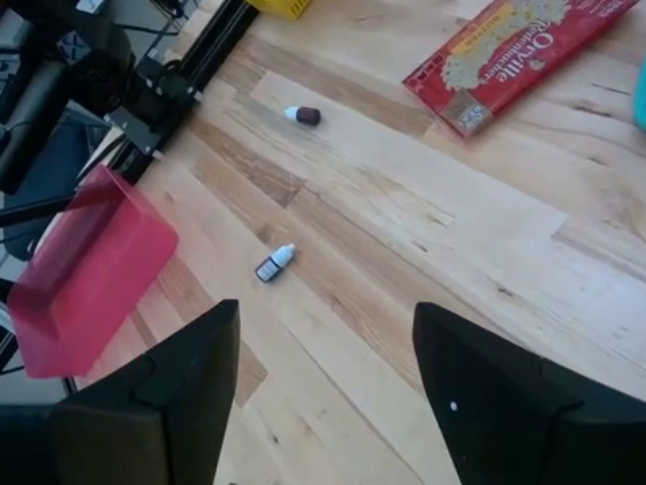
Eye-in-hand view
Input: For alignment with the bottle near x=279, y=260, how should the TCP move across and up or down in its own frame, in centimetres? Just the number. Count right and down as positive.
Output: [-2.0, 11.6]
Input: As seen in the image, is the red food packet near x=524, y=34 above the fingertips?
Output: yes
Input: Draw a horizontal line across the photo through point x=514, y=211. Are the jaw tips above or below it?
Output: below
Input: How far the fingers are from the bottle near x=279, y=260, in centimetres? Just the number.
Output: 33.6
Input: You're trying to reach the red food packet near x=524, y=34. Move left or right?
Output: right
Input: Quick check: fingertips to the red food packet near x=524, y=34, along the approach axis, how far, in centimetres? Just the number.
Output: 32.4
